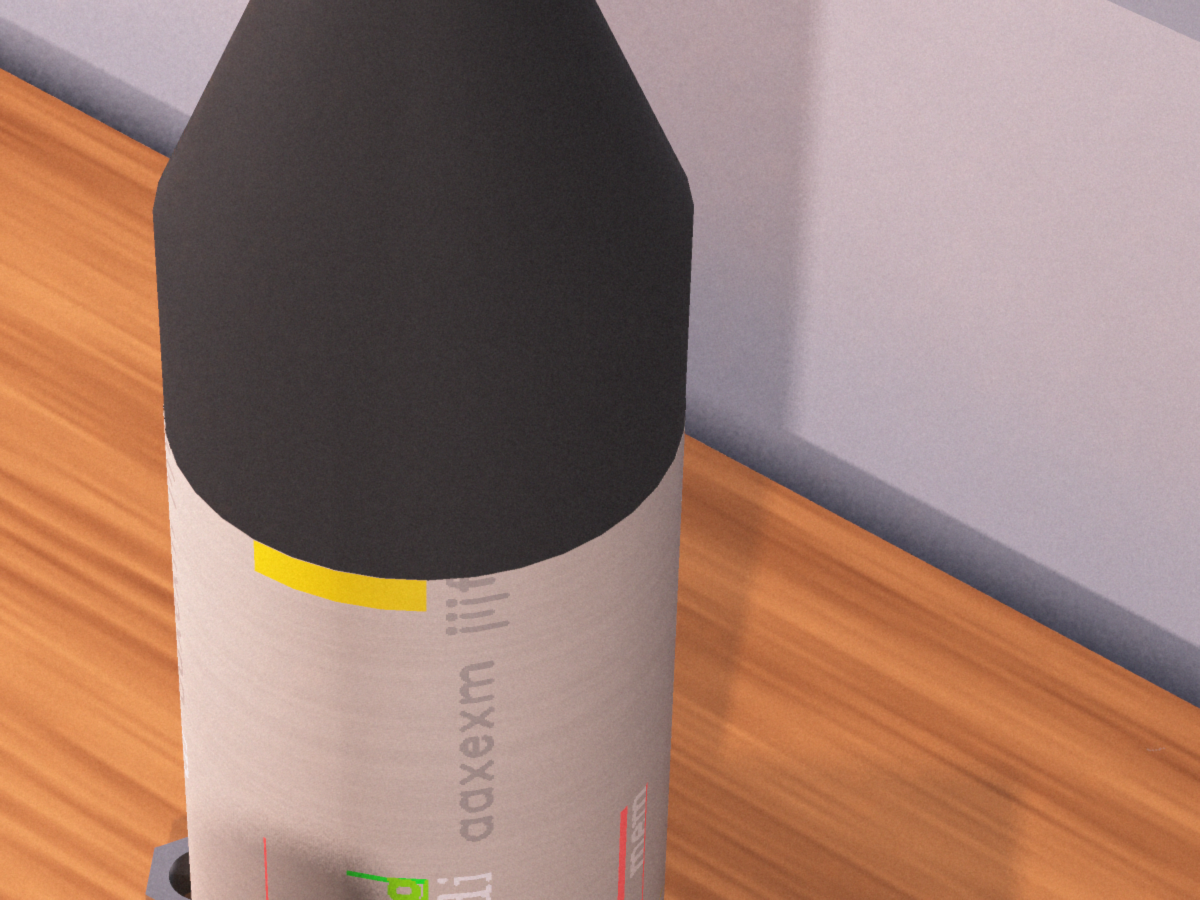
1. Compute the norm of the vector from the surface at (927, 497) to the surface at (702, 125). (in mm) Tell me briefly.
Around 88 mm.
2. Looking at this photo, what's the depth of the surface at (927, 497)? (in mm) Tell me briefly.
891 mm or so.
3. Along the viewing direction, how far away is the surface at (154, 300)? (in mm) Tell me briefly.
Estimated at 897 mm.
